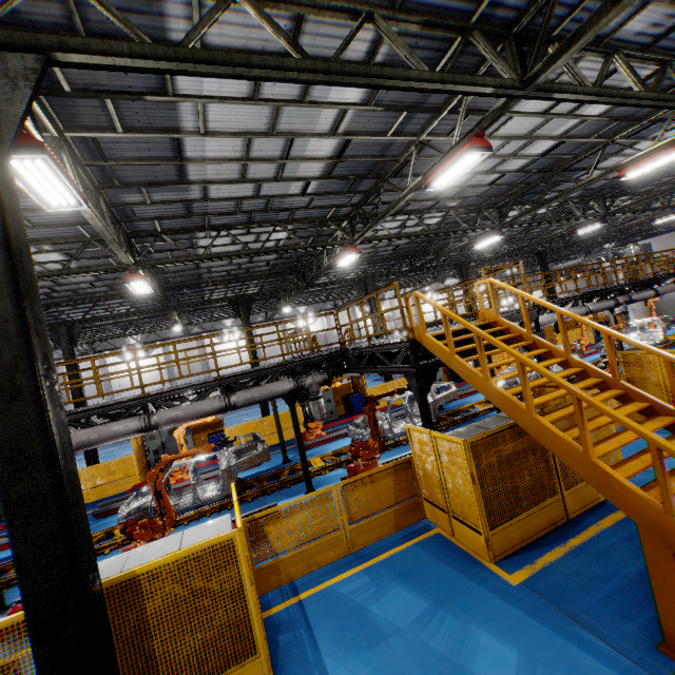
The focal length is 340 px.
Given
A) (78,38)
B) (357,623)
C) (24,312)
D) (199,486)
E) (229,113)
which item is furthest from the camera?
(199,486)

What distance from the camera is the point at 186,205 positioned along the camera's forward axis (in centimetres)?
952

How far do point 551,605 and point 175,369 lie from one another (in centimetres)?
3173

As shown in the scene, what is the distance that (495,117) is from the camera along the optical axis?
6.43 metres

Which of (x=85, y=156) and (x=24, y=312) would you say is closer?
(x=24, y=312)

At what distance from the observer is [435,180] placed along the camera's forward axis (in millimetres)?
7887

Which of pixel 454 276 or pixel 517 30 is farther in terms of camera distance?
pixel 454 276

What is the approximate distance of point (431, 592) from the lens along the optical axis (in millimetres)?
5727

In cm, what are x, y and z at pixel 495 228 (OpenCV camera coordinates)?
(722, -500, 1546)

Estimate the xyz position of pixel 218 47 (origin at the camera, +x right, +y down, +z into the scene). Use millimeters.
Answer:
(-1780, -4343, 5062)

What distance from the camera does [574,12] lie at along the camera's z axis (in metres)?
5.78

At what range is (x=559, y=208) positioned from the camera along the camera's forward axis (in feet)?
63.0

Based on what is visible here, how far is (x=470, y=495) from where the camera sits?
625 cm

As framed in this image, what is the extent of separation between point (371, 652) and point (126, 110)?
9.48 metres

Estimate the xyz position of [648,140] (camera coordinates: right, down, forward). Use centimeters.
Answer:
(1111, -703, 1207)

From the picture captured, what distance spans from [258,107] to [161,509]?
30.0 feet

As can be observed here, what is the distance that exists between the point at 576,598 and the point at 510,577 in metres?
0.92

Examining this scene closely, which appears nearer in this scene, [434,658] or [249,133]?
[434,658]

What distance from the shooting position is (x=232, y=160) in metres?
7.84

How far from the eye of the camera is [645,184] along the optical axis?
18.0 meters

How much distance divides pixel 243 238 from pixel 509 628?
13010mm

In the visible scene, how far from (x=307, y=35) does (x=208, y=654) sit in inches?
352

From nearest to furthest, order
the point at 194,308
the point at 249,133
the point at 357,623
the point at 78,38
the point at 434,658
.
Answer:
the point at 78,38 < the point at 434,658 < the point at 357,623 < the point at 249,133 < the point at 194,308
